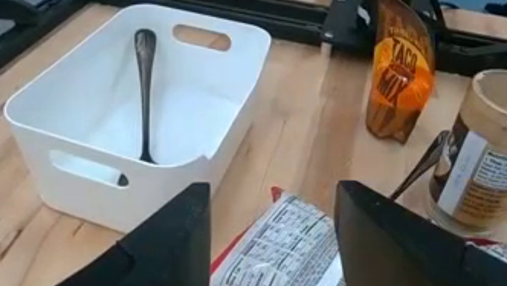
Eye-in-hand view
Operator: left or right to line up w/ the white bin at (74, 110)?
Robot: left
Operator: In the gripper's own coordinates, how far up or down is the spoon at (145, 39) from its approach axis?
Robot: Down by 33 mm
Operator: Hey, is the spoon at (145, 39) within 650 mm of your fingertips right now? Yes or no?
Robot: Yes
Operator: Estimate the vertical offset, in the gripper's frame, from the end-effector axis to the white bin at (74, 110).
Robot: Down by 74 mm
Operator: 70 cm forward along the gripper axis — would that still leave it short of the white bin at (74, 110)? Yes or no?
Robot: No
